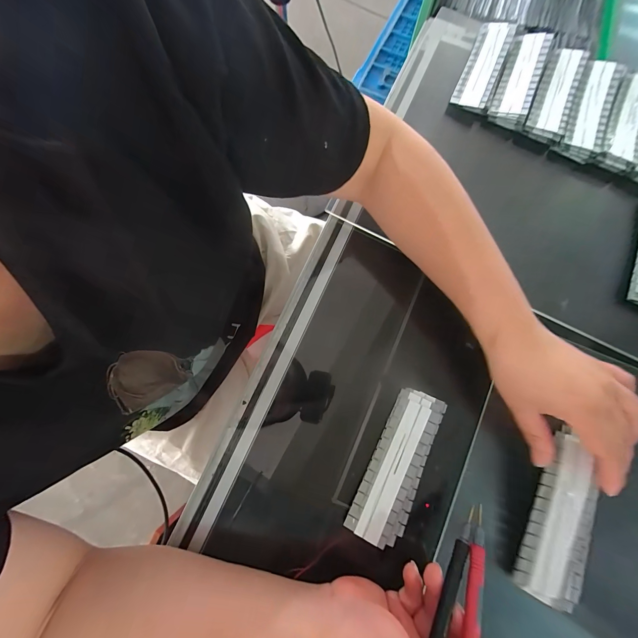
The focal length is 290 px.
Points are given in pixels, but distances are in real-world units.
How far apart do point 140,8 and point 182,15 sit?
0.017m

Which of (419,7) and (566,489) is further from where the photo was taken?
(419,7)

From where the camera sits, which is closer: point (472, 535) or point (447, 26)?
point (472, 535)

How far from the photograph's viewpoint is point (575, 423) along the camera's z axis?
0.701 ft

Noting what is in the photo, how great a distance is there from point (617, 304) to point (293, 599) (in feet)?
1.368

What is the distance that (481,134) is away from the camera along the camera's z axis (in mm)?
369

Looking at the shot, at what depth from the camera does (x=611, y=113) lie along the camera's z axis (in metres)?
0.345

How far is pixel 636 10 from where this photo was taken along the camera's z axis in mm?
788

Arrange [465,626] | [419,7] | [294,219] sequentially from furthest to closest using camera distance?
[419,7]
[294,219]
[465,626]

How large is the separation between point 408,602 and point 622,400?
0.225 meters

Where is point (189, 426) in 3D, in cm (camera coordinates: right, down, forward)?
(-19.4, 16.1, 43.9)

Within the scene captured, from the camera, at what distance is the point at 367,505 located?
0.262 metres

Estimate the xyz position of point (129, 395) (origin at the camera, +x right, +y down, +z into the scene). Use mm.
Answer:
(-147, 59, 228)

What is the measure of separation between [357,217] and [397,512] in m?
0.287

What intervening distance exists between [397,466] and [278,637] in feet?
0.476

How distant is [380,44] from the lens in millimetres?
679

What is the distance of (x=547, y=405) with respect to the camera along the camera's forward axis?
223mm

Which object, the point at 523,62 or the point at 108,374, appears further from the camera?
the point at 523,62

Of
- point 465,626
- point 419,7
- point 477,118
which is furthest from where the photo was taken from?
point 419,7

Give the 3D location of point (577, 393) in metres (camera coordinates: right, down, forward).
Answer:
(0.184, 0.053, 0.209)

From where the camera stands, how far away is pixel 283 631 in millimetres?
200

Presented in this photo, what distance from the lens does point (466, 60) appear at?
1.213ft

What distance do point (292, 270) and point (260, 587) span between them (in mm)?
387
